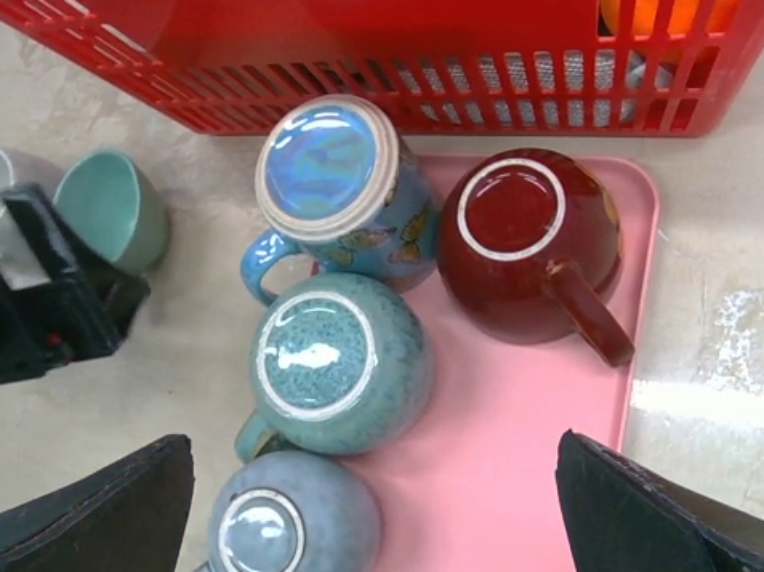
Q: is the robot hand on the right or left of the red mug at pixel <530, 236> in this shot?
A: Left.
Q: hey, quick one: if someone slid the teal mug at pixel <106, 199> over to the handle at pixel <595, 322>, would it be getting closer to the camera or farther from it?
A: Closer.
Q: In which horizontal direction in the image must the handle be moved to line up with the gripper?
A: Left.
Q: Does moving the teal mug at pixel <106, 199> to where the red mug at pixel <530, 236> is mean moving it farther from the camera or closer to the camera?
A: Closer.
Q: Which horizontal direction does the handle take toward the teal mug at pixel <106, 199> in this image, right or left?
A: Left.
